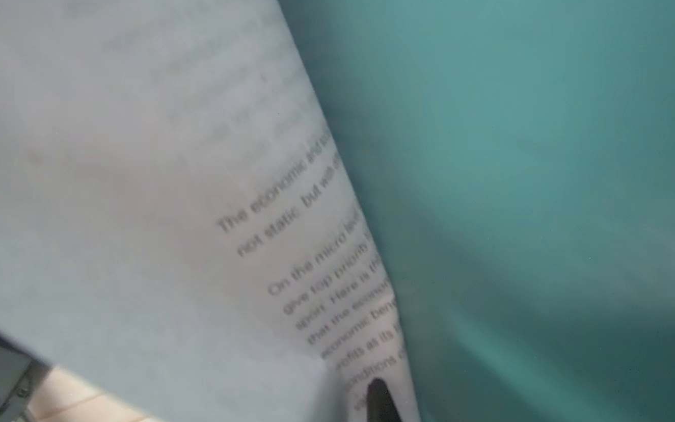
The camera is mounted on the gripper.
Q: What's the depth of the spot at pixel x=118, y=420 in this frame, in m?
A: 0.593 m.
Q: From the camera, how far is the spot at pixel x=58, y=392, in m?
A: 0.549 m.
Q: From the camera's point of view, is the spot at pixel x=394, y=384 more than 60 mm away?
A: Yes.
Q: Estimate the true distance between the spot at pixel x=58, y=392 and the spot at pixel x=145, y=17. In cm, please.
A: 70.2 cm.
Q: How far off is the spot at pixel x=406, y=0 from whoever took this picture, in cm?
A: 4.6 cm.
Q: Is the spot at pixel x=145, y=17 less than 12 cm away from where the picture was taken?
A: Yes.
